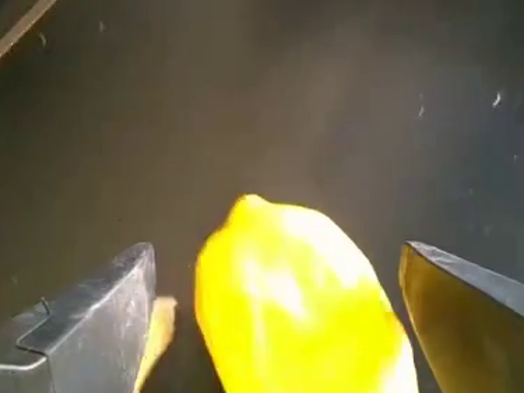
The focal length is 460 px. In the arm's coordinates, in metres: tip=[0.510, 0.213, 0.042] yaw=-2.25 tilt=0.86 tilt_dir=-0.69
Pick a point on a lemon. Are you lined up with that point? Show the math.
Lemon: pixel (305, 316)
Spot straight below the gripper: (287, 263)
Error right in the picture ~ 0.003 m
Error up in the picture ~ -0.014 m
Picture right, in the arm's axes = (cos(yaw), sin(yaw)) = (cos(-2.25), sin(-2.25)) = (-0.628, -0.778)
Picture up, in the arm's axes = (-sin(yaw), cos(yaw)) = (0.778, -0.628)
Move = error right * picture right + error up * picture up = 0.003 * (-0.628, -0.778) + (-0.014) * (0.778, -0.628) = (-0.013, 0.006) m
Goal = tip + move = (0.510, 0.213) + (-0.013, 0.006) = (0.497, 0.219) m
Distance to move = sqrt((-0.013)**2 + 0.006**2) = 0.014 m
Lined up (within 0.02 m)? 0.014 < 0.02, so yes
